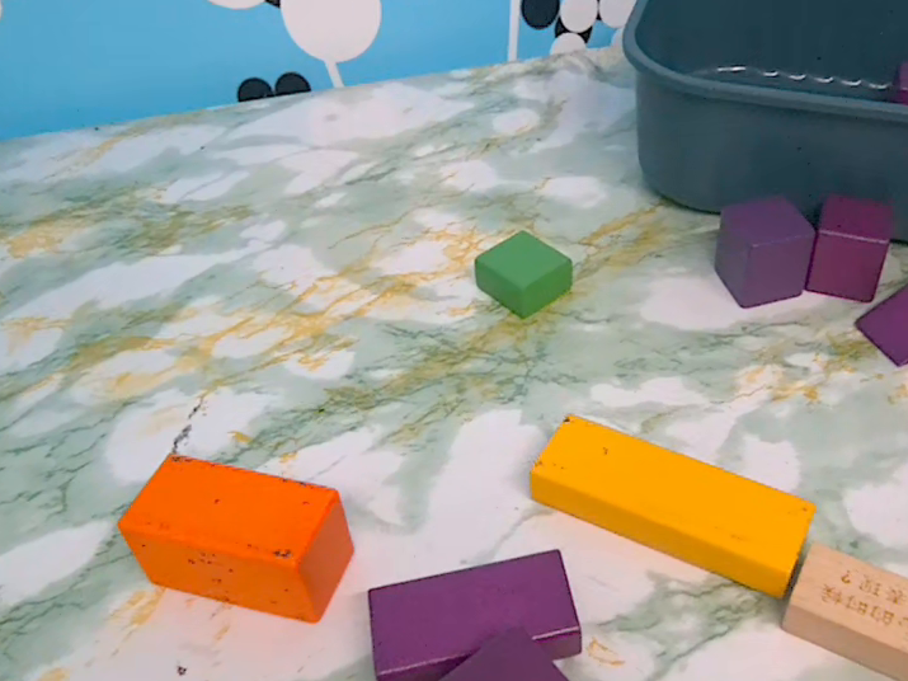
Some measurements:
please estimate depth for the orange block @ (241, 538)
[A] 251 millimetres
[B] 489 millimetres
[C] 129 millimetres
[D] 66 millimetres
A
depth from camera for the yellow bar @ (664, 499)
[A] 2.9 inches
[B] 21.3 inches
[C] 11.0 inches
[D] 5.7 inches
C
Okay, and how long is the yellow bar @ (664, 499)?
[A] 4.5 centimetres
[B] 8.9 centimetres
B
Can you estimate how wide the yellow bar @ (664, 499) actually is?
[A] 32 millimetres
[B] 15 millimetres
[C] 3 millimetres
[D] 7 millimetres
A
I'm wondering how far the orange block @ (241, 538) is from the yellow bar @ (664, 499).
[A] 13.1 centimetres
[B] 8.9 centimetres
A
